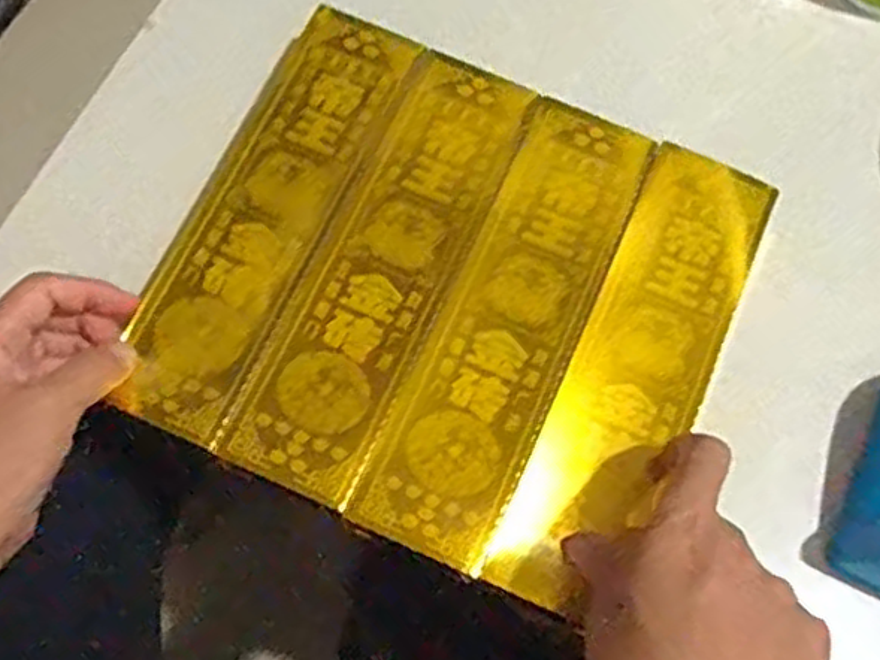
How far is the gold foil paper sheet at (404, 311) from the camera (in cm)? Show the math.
Edge pixels: (199, 198), (696, 419)
True size ≈ 27.4 cm
Size in pixels = √((696 - 199)² + (419 - 198)²) = 544 px
Focal length ≈ 900 px
Depth = focal length · true size / size in pixels = 900 · 27.4 / 544 = 45.3 cm
